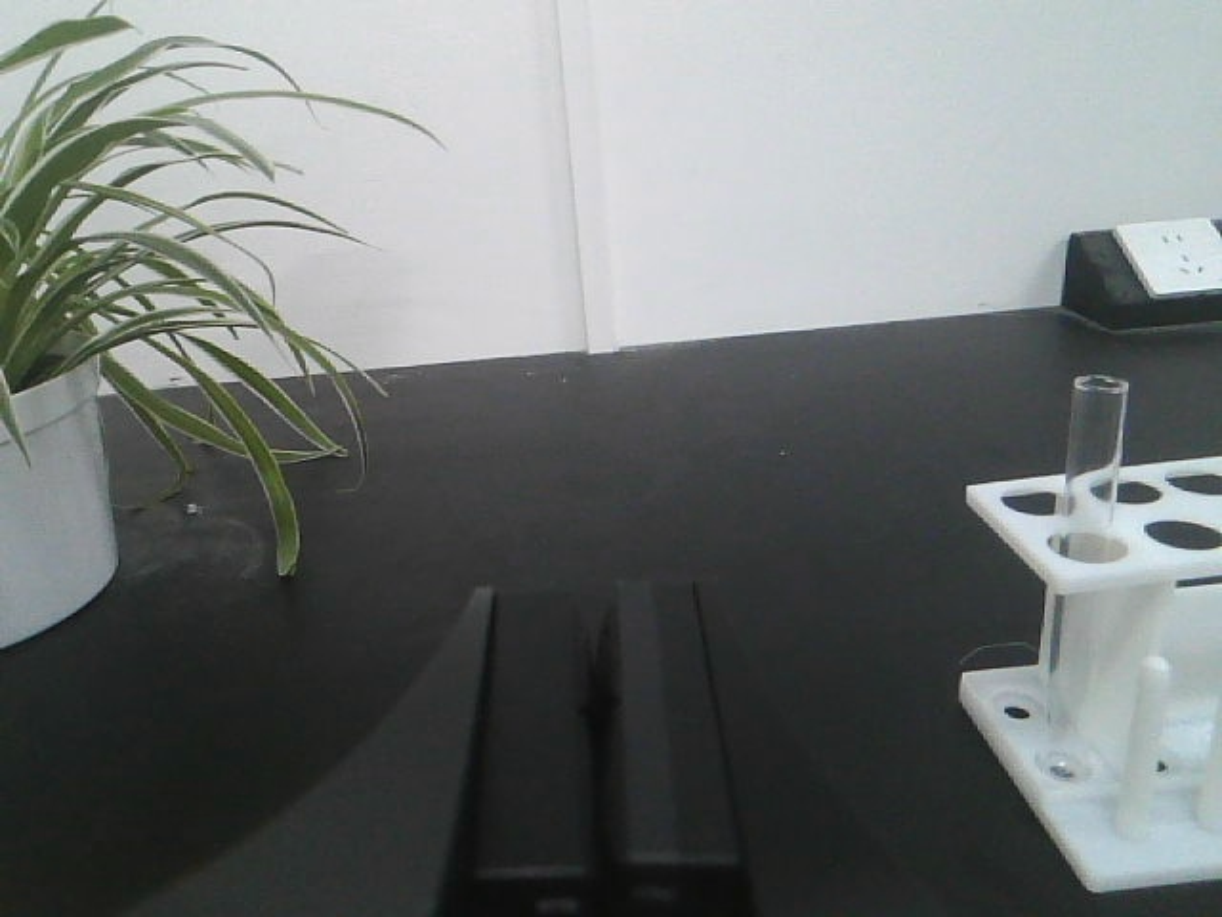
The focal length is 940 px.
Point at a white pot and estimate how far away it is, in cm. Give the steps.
Pixel: (48, 526)
Edges: (59, 377), (59, 623)
Apparent span = 623 - 377 = 246 px
True span: about 13.0 cm
Depth = focal length * true span / apparent span = 940 * 13.0 / 246 = 49.7 cm
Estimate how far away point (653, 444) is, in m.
0.653
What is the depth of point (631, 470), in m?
0.615
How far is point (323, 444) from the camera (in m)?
0.681
